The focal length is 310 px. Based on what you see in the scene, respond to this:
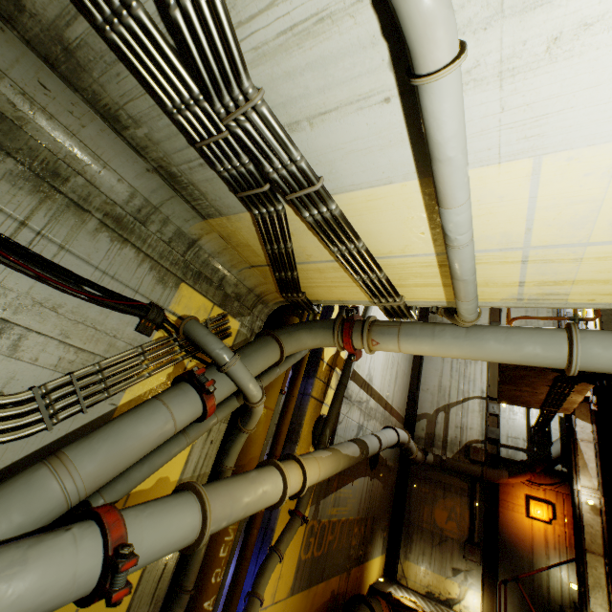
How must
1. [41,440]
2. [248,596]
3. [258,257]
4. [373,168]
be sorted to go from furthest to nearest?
[248,596]
[258,257]
[41,440]
[373,168]

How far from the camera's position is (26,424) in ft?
9.16

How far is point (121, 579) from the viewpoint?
2254mm

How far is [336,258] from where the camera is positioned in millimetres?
3980

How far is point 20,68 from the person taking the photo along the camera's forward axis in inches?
103

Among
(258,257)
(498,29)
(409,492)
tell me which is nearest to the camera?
(498,29)

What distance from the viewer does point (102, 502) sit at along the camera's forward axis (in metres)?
3.07

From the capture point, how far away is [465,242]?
2.74 metres

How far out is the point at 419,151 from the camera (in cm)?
238

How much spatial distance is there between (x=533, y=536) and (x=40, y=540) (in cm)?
1508

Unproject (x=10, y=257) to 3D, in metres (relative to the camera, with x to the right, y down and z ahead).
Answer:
(-2.58, -0.42, 2.66)

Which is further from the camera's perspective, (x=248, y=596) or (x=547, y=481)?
(x=547, y=481)

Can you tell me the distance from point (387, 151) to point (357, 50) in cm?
73

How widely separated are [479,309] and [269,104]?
3371 mm

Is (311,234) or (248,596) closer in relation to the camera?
(311,234)

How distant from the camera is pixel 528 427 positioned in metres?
12.7

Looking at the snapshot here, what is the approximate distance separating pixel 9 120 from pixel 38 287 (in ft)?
4.87

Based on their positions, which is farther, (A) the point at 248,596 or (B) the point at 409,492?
(B) the point at 409,492

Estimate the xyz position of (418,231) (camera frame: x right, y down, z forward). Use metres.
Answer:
(1.16, -0.76, 3.15)

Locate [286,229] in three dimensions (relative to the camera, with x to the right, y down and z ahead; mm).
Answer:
(-227, -882, 3551)

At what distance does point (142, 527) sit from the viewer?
2627mm

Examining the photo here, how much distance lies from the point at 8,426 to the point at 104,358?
0.94 m

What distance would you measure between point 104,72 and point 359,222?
256 centimetres
